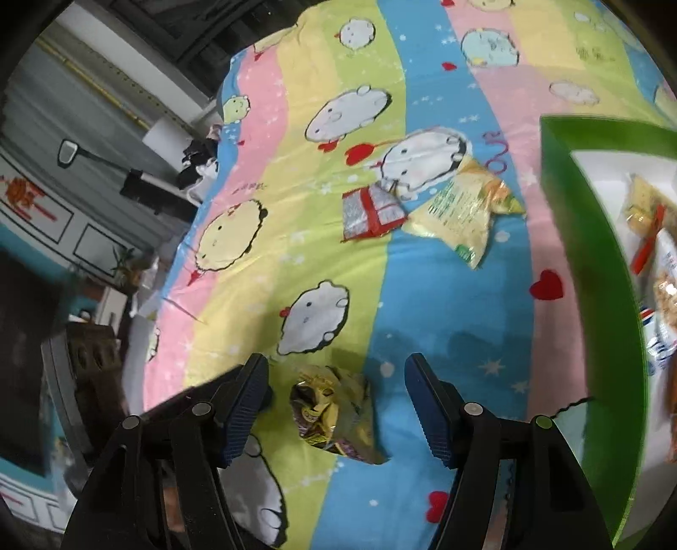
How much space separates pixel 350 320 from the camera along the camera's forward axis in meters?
0.210

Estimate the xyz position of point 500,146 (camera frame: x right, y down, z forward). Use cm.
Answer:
(16.8, -14.7, 19.8)

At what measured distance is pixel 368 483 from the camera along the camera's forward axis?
14.0 centimetres

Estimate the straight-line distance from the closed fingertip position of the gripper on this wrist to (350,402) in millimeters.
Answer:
39

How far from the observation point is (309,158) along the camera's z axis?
14.08 inches

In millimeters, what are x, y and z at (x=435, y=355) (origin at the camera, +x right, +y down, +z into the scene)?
(67, 44, 163)

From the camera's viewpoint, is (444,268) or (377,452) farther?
(444,268)

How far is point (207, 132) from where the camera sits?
1.062 meters

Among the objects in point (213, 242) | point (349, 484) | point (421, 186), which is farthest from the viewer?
point (213, 242)

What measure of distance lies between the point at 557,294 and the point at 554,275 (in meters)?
0.015

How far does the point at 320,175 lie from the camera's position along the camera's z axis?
321mm

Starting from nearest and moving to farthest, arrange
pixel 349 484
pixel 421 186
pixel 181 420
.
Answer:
pixel 181 420, pixel 349 484, pixel 421 186

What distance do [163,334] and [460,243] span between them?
1.359 feet

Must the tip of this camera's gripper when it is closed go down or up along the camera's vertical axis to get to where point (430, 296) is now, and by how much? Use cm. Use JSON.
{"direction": "up", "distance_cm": 3.1}

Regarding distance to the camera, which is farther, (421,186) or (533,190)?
(421,186)

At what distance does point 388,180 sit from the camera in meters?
0.255

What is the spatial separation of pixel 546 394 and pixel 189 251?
515 millimetres

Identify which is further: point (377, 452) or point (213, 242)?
point (213, 242)

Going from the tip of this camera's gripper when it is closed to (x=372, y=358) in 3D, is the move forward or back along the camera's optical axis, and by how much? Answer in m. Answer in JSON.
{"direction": "forward", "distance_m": 0.057}

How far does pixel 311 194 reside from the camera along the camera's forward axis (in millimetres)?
312

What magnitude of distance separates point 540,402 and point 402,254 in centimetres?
15.5

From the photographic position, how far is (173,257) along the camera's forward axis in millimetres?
1568

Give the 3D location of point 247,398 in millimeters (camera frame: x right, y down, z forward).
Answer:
(-33, 41, 88)

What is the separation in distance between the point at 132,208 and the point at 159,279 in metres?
1.170

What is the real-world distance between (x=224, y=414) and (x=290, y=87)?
584 mm

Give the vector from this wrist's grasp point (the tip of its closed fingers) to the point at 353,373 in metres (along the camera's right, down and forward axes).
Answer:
(0.011, 0.021, 0.042)

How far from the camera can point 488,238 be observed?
6.90 inches
